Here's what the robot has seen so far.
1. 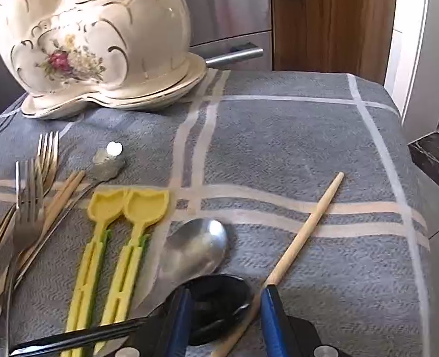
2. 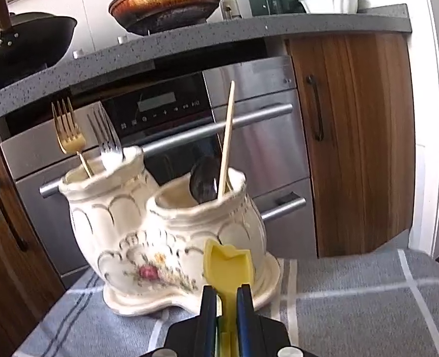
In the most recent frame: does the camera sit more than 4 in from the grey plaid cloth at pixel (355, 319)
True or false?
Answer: true
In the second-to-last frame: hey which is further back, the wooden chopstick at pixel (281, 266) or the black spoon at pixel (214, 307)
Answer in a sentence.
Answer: From the camera's viewpoint, the farther of the wooden chopstick at pixel (281, 266) and the black spoon at pixel (214, 307) is the wooden chopstick.
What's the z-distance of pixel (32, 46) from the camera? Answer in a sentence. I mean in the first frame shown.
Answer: In camera coordinates, pixel (32, 46) has a depth of 7.8 in.
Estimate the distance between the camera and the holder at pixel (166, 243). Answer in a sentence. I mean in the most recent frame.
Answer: Along the camera's viewing axis, the holder at pixel (166, 243) is 9.2 in out.
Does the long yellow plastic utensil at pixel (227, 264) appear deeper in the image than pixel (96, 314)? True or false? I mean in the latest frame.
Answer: false
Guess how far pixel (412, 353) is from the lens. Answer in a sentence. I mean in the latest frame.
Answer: Relative to the camera, pixel (412, 353) sits at a depth of 6.8 in.
